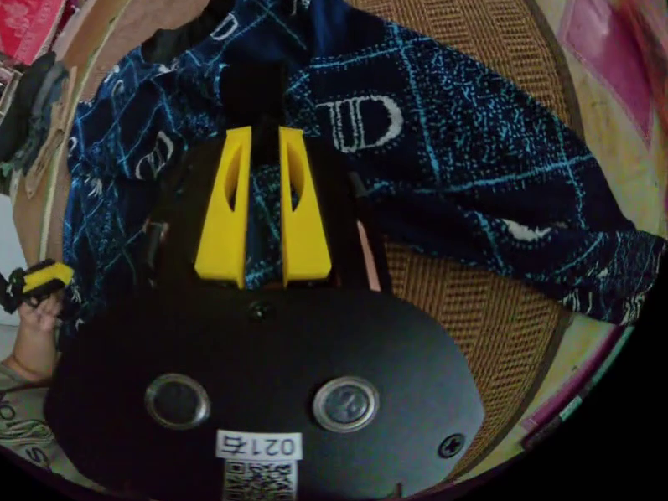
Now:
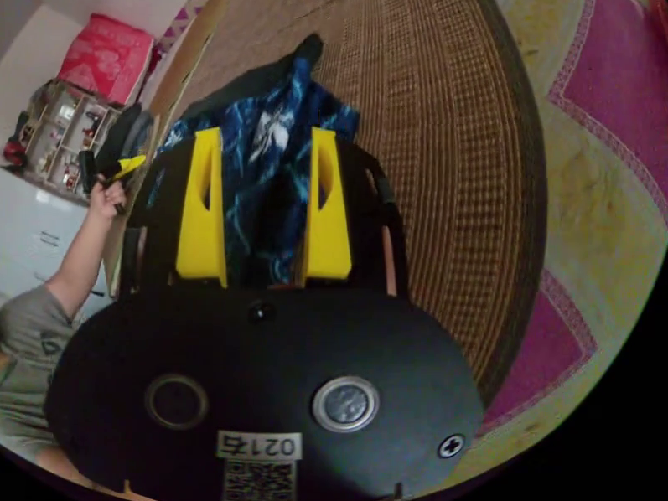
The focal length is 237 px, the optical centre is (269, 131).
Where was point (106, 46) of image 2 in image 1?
out of view
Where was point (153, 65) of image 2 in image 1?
[65, 21]
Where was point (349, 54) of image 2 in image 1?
out of view
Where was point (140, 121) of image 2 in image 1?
[53, 75]
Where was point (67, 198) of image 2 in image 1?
out of view
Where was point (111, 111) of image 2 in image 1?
[15, 74]
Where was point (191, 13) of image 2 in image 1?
out of view
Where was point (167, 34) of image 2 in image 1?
out of view
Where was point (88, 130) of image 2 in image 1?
out of view
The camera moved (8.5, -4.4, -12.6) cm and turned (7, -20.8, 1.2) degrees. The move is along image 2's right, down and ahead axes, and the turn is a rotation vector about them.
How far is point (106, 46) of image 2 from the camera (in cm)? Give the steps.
Same point in image 1: out of view, so can't triangulate
Depth by eye ≈ 282.1 cm
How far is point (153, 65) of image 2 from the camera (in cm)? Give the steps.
Same point in image 1: (65, 21)
Lens distortion: too large to triangulate
Depth by eye ≈ 328.2 cm
